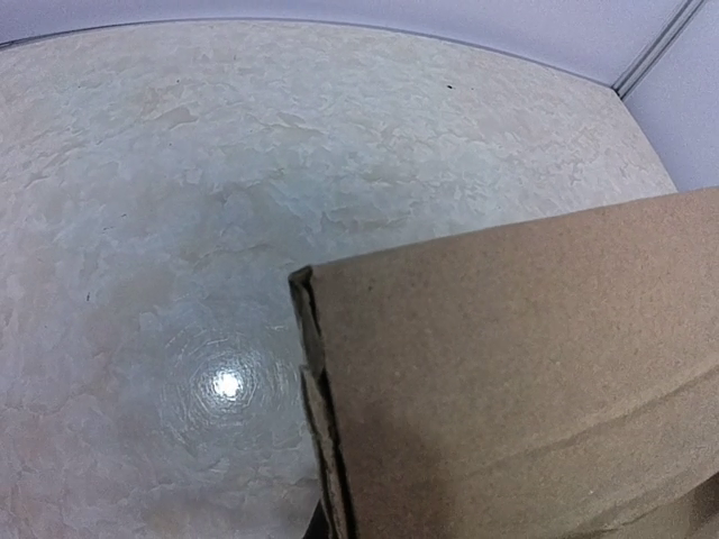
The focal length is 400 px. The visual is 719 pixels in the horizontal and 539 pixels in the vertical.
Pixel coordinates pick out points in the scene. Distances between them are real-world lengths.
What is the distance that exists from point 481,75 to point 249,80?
31.8 centimetres

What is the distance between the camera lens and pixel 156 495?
0.201 meters

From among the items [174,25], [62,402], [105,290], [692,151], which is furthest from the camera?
[692,151]

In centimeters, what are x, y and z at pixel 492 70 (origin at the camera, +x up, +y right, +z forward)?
(29.6, 19.5, 51.4)

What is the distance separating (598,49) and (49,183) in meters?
0.872

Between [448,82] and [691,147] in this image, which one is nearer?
[448,82]

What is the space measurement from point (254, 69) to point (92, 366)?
0.337 m

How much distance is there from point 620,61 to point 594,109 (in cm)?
20.5

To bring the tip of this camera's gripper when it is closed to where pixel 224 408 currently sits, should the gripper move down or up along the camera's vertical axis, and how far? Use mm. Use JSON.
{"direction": "down", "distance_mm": 40}

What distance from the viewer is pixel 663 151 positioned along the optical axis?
24.49 inches

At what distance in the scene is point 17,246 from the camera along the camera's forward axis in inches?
9.45

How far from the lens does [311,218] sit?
32.0 cm

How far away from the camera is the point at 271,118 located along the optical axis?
0.359 metres

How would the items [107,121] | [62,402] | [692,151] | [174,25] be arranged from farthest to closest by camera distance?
[692,151], [174,25], [107,121], [62,402]

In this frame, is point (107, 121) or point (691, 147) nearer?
point (107, 121)

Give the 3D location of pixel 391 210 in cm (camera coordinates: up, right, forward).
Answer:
(5.2, 2.7, 34.4)

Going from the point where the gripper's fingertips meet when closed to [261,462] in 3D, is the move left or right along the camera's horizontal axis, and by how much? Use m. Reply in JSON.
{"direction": "left", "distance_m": 0.065}

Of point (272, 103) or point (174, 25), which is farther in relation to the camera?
point (174, 25)

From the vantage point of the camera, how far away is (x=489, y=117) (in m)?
0.450

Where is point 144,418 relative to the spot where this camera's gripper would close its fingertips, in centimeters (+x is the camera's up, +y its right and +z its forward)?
(-4.6, -14.3, 12.7)

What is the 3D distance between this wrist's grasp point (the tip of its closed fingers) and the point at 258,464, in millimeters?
168

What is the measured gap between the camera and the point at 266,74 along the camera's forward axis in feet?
1.270

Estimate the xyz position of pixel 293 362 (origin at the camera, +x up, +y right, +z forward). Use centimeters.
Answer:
(-6.3, -4.6, 26.6)

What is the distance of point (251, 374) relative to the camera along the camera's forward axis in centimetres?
25.4

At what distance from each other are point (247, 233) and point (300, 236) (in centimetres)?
4.2

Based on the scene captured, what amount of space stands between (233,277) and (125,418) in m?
0.128

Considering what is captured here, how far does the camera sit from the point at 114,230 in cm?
27.1
